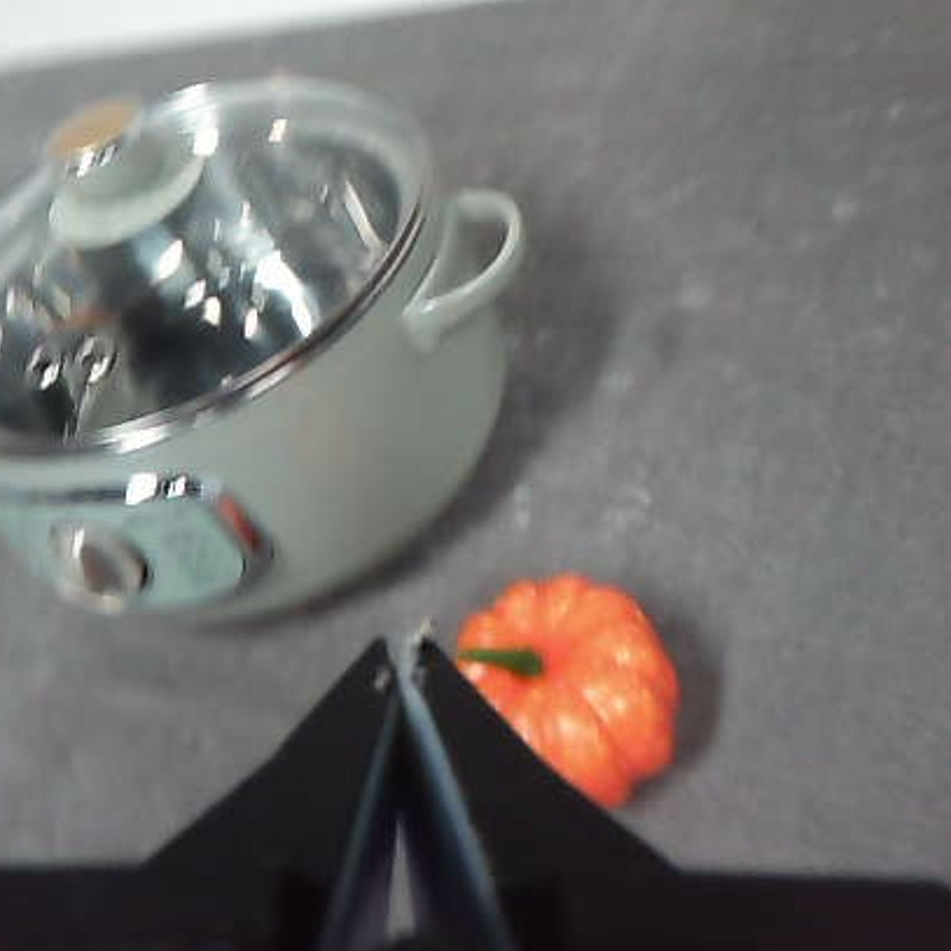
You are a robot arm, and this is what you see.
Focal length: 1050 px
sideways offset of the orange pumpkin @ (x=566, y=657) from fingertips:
Right 2.2 in
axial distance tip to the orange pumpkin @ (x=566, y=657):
7.6 in
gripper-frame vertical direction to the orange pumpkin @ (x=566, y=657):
Down
